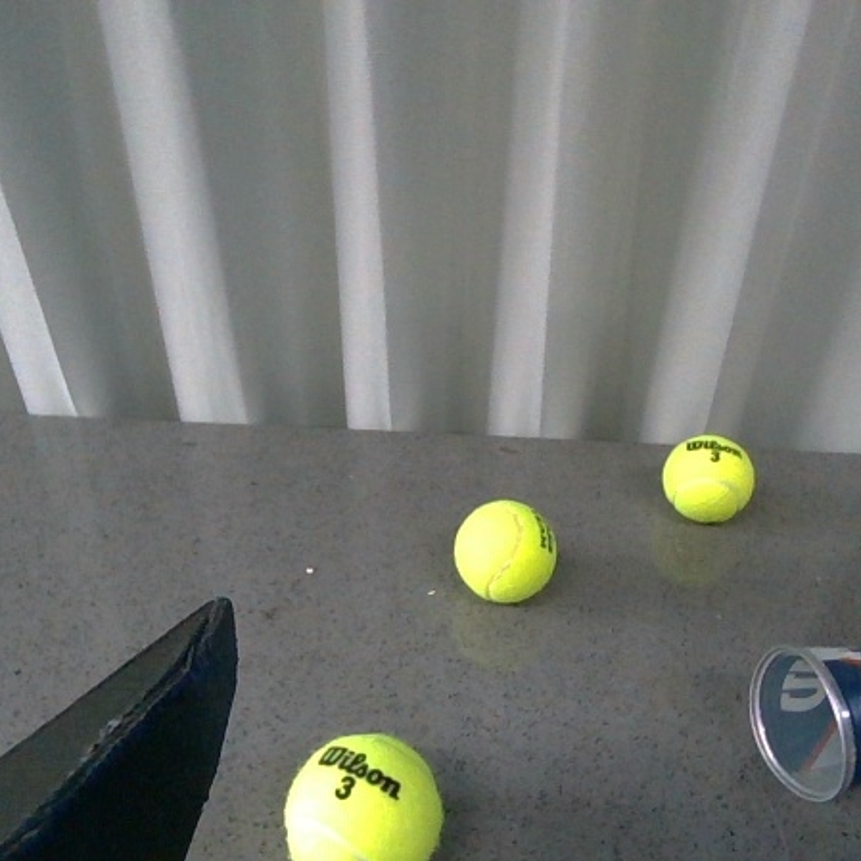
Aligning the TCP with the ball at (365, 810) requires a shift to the left.
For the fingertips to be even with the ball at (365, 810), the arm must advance 12.4 centimetres.
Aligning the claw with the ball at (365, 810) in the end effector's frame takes 5.3 centimetres to the left and 20.7 centimetres down.
